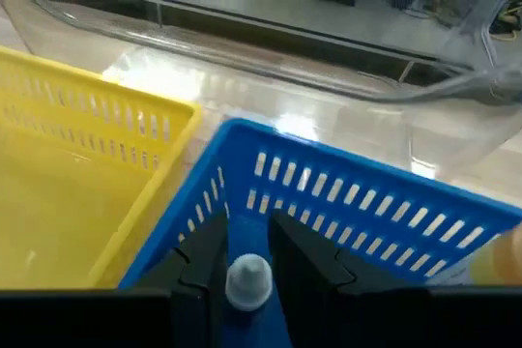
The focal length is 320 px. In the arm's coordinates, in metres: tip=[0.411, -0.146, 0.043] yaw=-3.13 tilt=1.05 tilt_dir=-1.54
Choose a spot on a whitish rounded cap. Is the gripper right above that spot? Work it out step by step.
Whitish rounded cap: at (247, 280)
Going straight down, the gripper lands at: (248, 282)
Offset right in the picture ≈ -0.002 m
Offset up in the picture ≈ -0.015 m
Picture right, in the arm's axes = (cos(yaw), sin(yaw)) = (cos(-3.13), sin(-3.13)) = (-1.000, -0.012)
Picture up, in the arm's axes = (-sin(yaw), cos(yaw)) = (0.012, -1.000)
Move = offset right × picture right + offset up × picture up = -0.002 × (-1.000, -0.012) + (-0.015) × (0.012, -1.000) = (0.002, 0.015) m
New position = tip + move = (0.411, -0.146) + (0.002, 0.015) = (0.413, -0.131) m
Distance to move = √(0.002² + 0.015²) = 0.015 m
Lined up (within 0.02 m)? 0.015 < 0.02, so yes
